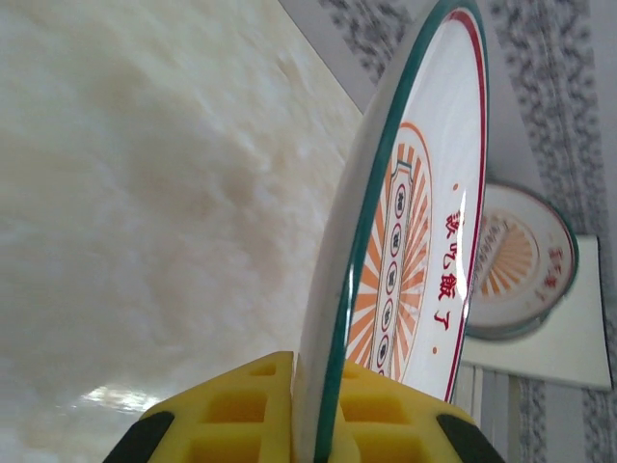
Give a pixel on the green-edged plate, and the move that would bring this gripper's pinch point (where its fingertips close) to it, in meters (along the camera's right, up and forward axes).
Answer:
[415,212], offset (0.047, 0.044, 0.067)

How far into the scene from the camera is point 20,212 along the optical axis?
0.195 metres

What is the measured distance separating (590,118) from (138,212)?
0.474 metres

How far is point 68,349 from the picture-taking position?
20.7cm

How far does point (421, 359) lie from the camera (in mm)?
195

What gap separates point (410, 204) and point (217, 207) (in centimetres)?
17.9

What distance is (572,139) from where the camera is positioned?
1.473 feet

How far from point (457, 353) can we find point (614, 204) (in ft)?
1.614

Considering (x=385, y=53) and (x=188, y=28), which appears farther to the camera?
(x=385, y=53)

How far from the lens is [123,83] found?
0.243 m

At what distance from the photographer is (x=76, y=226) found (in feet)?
0.706

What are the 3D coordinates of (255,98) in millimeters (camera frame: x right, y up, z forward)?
(-41, 121, 337)

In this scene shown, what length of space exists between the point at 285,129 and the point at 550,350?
0.456m

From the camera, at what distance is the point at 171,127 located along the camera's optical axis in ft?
0.880

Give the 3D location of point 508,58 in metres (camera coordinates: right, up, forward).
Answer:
(0.206, 0.176, 0.375)

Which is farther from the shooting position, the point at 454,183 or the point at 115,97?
the point at 115,97

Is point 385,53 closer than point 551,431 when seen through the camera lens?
Yes

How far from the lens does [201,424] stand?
0.199ft
